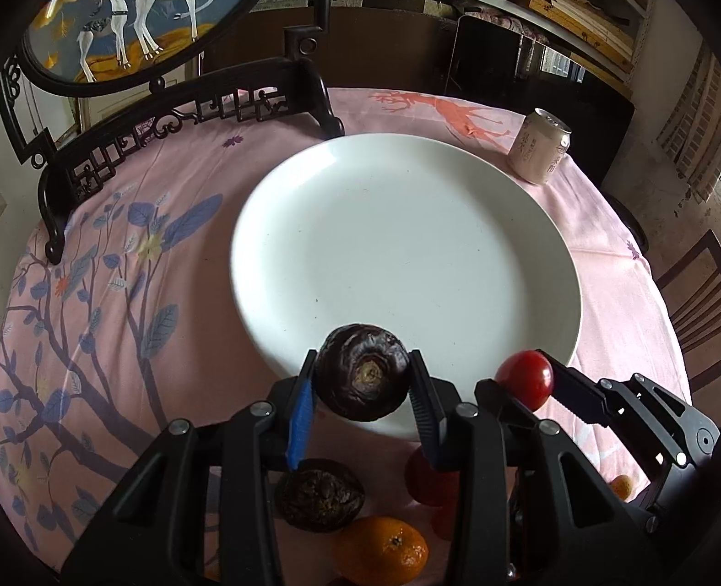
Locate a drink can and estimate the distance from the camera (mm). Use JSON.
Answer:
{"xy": [539, 146], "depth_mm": 247}

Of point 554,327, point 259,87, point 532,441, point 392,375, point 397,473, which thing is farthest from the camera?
point 259,87

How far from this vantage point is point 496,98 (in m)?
1.77

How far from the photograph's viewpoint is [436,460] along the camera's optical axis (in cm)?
6.8

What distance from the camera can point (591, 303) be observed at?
20.4 cm

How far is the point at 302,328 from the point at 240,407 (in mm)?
60

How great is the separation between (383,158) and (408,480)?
0.819ft

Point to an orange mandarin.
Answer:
[381,551]

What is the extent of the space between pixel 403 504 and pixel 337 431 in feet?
0.19

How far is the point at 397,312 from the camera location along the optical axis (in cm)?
18.0

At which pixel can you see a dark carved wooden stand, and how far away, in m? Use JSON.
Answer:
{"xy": [180, 123], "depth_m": 0.232}

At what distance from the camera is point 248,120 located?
279 millimetres

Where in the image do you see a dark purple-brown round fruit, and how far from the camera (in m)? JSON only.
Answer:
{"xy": [363, 372], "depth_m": 0.102}

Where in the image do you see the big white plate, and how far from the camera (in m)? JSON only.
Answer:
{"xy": [409, 233], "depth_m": 0.214}

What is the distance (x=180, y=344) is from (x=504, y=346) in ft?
0.70

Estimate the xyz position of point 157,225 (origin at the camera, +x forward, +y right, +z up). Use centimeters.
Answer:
(19.7, -18.0, 5.9)

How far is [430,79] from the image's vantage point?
0.76 m

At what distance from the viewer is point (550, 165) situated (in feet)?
0.85

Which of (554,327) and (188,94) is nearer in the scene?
(554,327)

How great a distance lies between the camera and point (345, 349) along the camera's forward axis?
0.10 meters

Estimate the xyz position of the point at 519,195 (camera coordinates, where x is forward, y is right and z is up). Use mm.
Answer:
(221, 149, 90)

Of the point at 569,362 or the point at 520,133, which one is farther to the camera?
the point at 520,133

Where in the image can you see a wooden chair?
(702, 288)
